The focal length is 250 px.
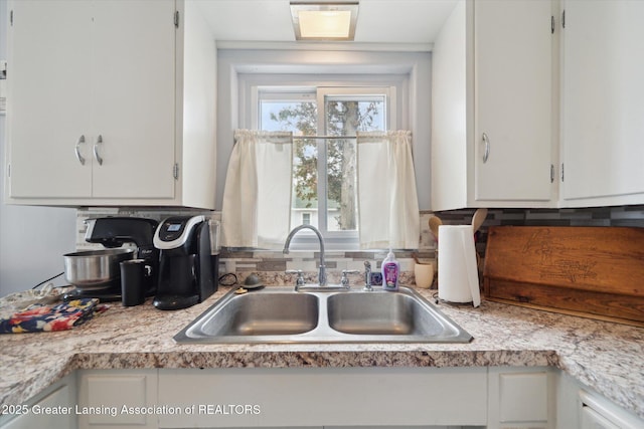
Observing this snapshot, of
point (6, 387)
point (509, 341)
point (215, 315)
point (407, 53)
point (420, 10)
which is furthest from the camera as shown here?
point (407, 53)

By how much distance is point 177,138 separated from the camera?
3.41 ft

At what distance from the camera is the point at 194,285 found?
1.05m

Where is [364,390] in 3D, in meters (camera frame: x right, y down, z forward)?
(0.12, 0.50, 0.71)

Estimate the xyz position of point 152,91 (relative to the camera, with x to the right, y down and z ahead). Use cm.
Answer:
(-70, -50, 103)

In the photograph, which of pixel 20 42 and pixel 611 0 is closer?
pixel 611 0

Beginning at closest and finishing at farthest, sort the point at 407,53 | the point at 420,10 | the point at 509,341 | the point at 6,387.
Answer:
the point at 6,387 < the point at 509,341 < the point at 420,10 < the point at 407,53

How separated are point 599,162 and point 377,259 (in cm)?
94

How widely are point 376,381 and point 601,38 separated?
1.37 m

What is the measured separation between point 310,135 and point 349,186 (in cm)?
39

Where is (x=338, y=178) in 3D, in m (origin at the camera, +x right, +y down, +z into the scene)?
(0.10, -0.22, 1.52)

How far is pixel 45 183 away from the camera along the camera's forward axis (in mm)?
1041

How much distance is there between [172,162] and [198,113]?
297 mm

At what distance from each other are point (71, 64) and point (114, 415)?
129cm

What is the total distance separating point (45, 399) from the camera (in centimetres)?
62

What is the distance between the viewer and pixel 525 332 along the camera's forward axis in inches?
31.4

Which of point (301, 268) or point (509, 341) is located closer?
point (509, 341)

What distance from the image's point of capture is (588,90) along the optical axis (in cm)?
92

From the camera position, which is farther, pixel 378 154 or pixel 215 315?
pixel 378 154

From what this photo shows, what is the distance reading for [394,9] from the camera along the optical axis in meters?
1.14

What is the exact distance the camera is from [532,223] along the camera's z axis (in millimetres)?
1342

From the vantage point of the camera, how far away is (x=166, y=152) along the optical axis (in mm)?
1038

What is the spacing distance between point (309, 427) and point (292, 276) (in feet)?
2.21
